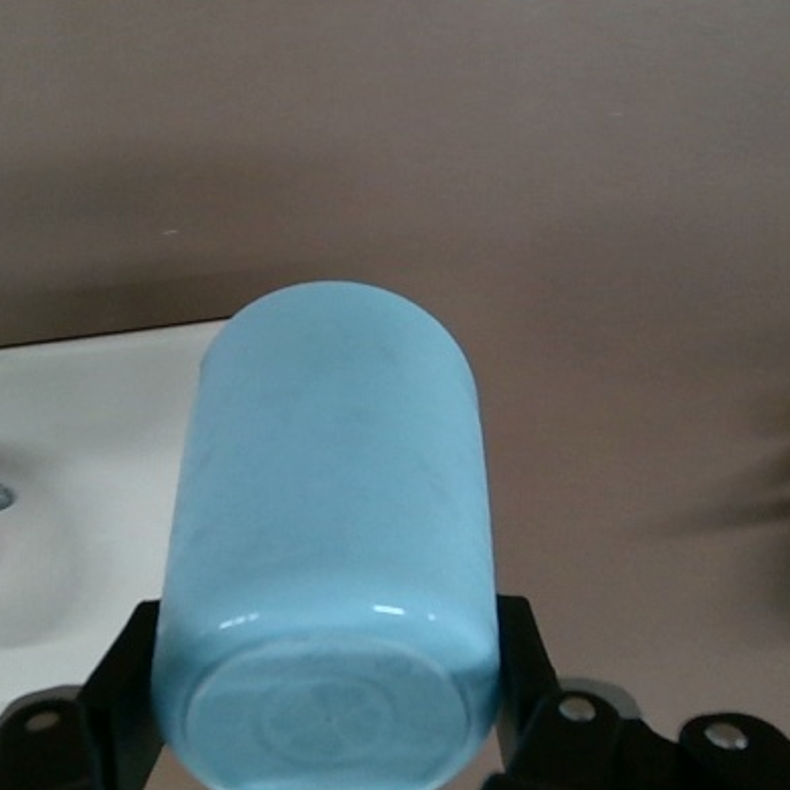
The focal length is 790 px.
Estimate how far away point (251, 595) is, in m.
0.117
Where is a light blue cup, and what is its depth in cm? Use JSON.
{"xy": [326, 659], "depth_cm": 11.7}
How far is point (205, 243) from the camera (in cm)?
35.9
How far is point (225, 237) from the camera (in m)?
0.358
